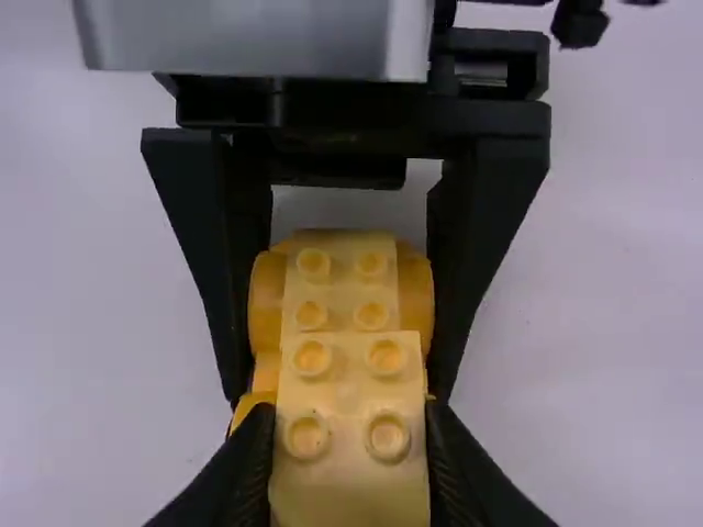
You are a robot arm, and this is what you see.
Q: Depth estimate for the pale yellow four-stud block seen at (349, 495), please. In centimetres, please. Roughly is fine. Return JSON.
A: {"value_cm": 8}
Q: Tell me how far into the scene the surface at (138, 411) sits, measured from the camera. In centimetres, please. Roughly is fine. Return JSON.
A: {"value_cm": 14}
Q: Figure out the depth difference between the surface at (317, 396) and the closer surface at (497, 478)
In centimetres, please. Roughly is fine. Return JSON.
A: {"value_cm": 3}
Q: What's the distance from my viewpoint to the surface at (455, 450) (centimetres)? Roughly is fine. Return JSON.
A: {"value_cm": 7}
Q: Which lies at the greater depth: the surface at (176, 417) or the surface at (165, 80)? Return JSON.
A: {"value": "surface at (176, 417)"}
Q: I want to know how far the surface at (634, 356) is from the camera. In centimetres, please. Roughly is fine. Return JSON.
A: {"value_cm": 15}
